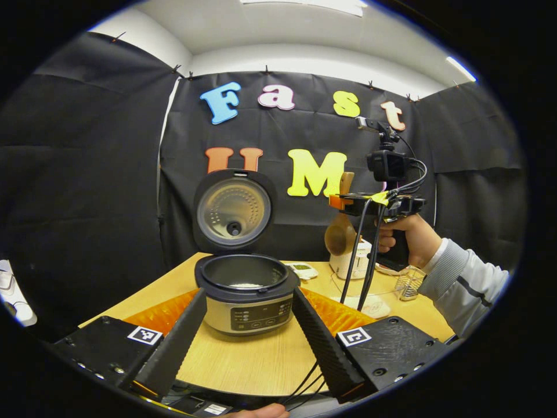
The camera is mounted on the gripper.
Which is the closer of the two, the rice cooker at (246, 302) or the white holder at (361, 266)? The rice cooker is closer.
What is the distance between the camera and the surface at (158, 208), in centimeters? Around 88.6 cm.
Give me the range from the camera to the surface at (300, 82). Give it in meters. I'd say 0.945 m.
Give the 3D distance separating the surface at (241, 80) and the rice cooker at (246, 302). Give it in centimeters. The distance is about 132.3 cm.
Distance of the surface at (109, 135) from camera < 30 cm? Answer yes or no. No
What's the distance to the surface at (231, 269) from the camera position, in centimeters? The surface at (231, 269) sits about 45.8 cm away.
